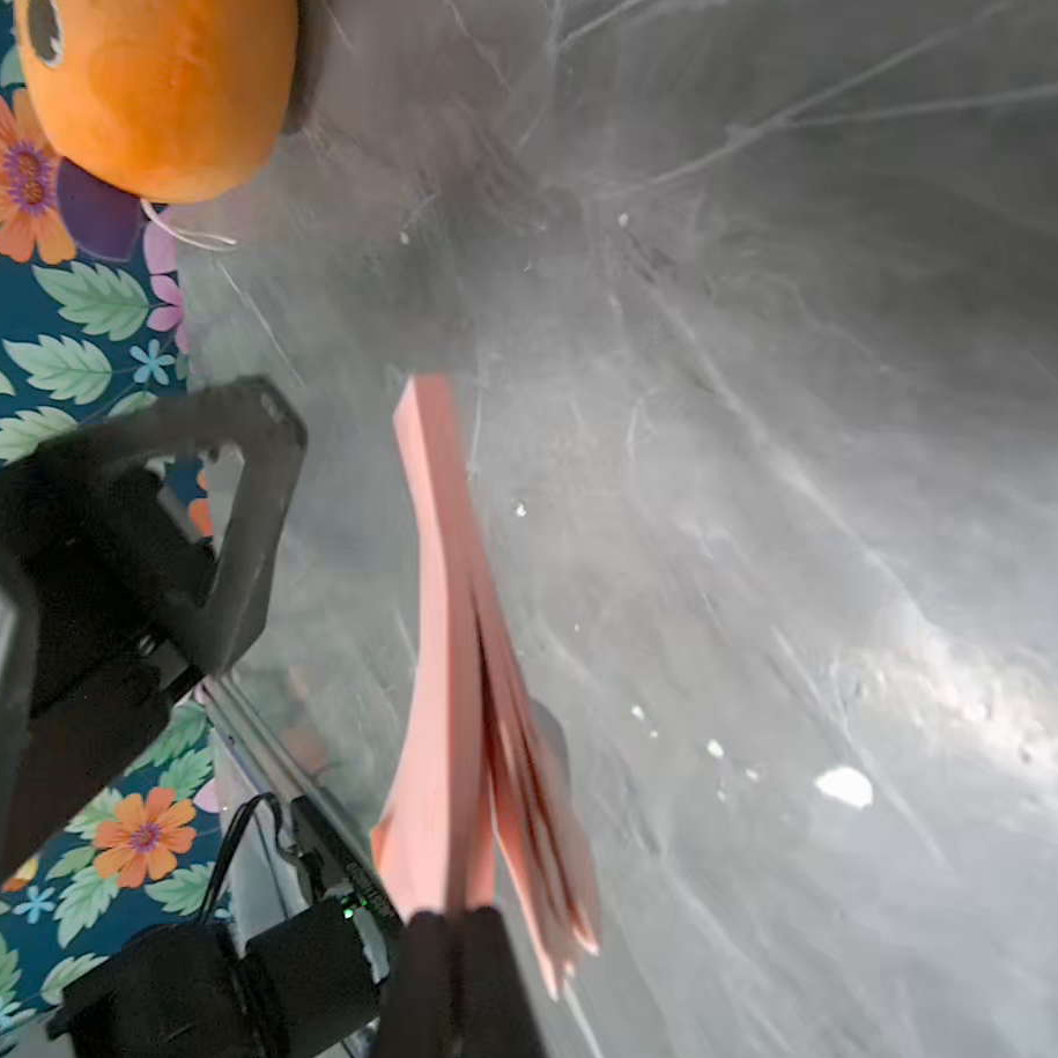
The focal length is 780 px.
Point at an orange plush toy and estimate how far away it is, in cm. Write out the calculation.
Pixel: (156, 8)
Opposite edges: (20, 46), (295, 46)
Size in the image = 295 − 20 = 275 px
Physical size ≈ 9.7 cm
Depth = focal length × physical size ÷ size in the image = 780 × 9.7 ÷ 275 = 27.5 cm
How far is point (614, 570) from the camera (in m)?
0.223
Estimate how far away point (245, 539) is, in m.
0.161
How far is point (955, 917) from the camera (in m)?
0.160
